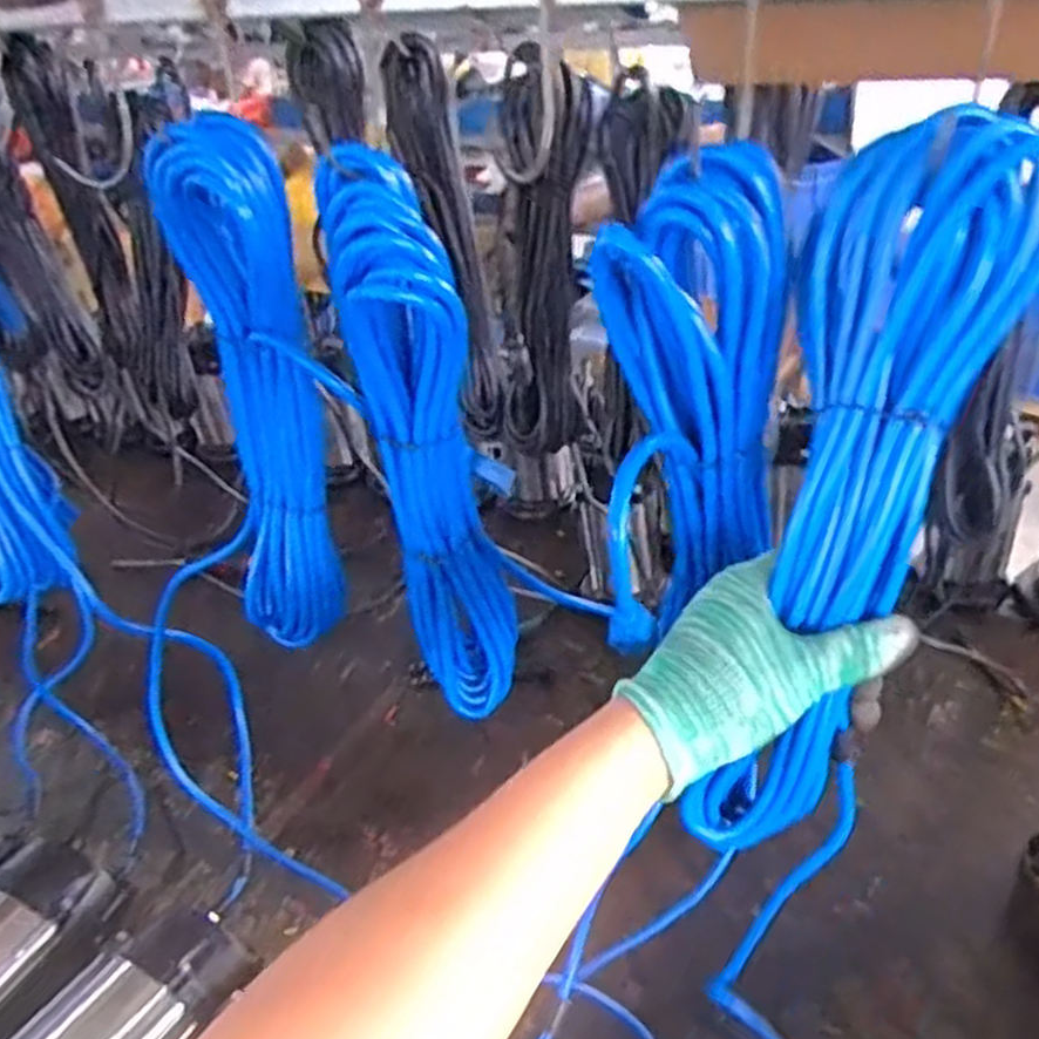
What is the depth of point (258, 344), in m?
0.58
